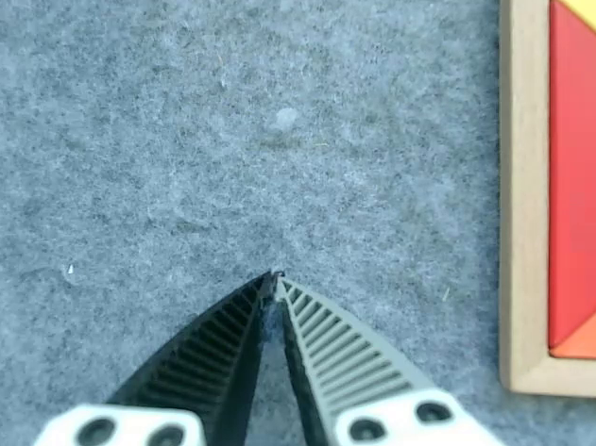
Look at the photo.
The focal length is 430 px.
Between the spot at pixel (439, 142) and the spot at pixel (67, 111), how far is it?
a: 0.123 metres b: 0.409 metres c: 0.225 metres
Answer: a
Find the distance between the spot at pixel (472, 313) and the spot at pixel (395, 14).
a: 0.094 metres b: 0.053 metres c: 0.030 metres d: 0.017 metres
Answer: a
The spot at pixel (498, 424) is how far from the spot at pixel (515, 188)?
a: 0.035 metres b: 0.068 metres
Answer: b
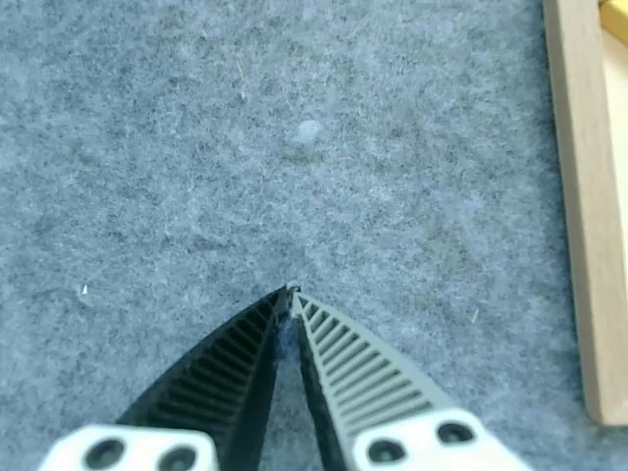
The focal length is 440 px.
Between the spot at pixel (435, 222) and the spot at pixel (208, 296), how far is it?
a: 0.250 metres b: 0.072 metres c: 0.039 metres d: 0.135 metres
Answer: b
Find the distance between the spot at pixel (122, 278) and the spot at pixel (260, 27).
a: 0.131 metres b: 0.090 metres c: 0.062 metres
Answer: b
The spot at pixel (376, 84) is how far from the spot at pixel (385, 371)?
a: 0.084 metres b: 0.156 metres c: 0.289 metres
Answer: a
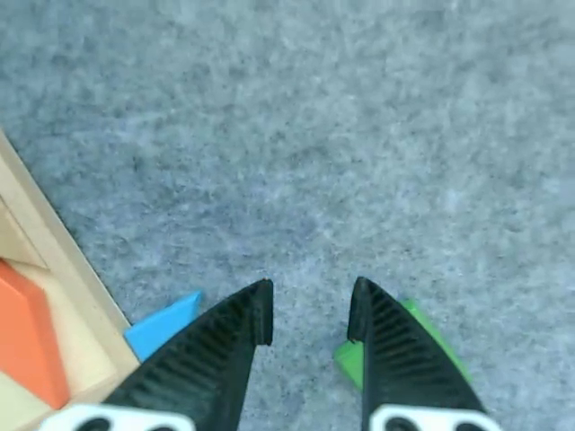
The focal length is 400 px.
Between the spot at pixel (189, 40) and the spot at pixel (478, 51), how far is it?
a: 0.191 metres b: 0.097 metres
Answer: b
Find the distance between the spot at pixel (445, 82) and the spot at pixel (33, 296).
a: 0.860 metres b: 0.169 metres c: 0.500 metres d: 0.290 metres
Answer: b
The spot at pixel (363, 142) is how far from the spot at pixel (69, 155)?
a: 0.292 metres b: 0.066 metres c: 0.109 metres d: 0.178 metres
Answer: c
